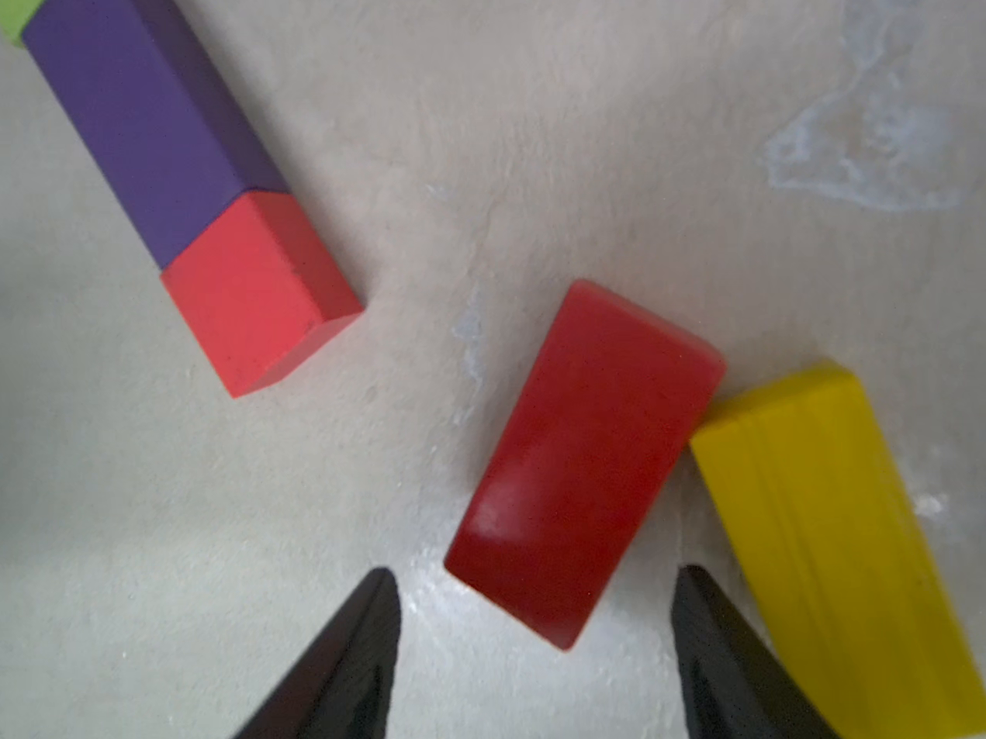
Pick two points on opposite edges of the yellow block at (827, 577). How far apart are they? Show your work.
True size ≈ 2.9 cm
Edge pixels: (758, 606), (925, 537)
Size in pixels = √((925 − 758)² + (606 − 537)²) = 181 px
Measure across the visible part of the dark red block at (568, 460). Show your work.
True size ≈ 3.0 cm
Edge pixels: (505, 427), (651, 504)
Size in pixels = √((651 − 505)² + (504 − 427)²) = 165 px
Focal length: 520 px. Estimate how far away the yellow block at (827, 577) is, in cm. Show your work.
Distance = focal length × true size ÷ size in pixels = 520 × 2.9 ÷ 181 = 8.3 cm
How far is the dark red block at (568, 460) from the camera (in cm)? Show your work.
Distance = focal length × true size ÷ size in pixels = 520 × 3.0 ÷ 165 = 9.5 cm
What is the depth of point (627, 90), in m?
0.102
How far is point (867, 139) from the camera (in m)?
0.093
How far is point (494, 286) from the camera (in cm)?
11.2
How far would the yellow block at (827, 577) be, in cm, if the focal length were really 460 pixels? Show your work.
Distance = focal length × true size ÷ size in pixels = 460 × 2.9 ÷ 181 = 7.4 cm
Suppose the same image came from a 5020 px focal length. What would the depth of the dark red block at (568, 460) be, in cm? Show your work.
Distance = focal length × true size ÷ size in pixels = 5020 × 3.0 ÷ 165 = 91.3 cm
